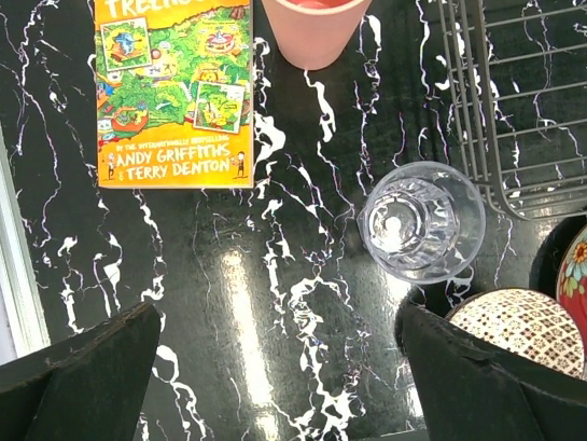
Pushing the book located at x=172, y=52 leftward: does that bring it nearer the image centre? no
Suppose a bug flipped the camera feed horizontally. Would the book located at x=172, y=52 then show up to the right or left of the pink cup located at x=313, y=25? right
